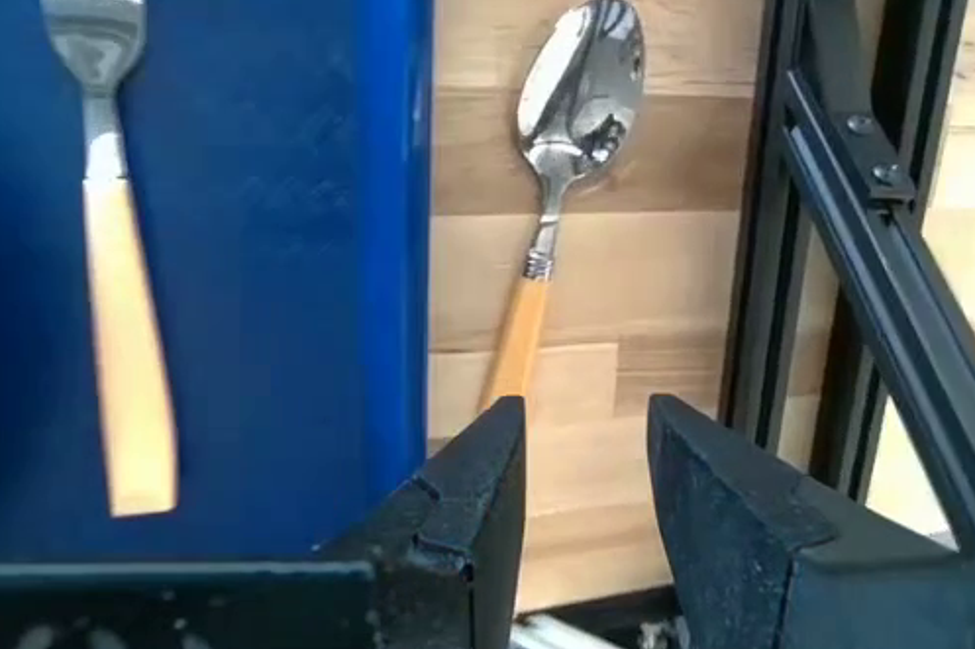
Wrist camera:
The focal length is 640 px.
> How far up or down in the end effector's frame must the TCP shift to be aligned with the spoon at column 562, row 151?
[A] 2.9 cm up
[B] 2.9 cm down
[A]
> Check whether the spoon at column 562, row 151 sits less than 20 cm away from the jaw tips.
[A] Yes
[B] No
[A]
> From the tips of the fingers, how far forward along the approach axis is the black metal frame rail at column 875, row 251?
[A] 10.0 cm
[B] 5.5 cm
[A]
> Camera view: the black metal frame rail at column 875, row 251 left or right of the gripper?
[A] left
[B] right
[B]
